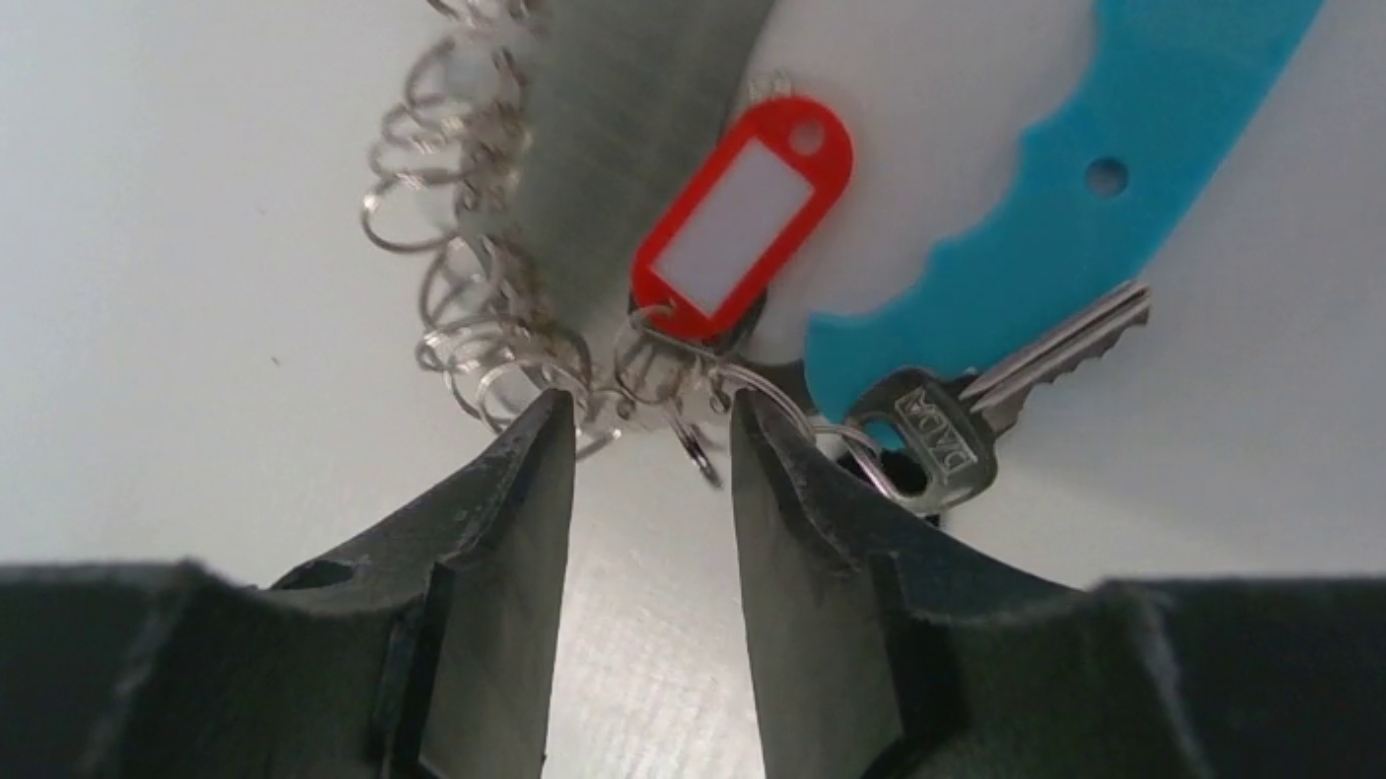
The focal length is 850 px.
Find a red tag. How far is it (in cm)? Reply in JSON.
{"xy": [765, 188], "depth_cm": 15.0}
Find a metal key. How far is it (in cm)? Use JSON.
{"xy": [945, 415], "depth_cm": 14.5}
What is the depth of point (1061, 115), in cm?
13.4
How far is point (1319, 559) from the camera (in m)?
0.132
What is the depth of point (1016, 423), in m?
0.145
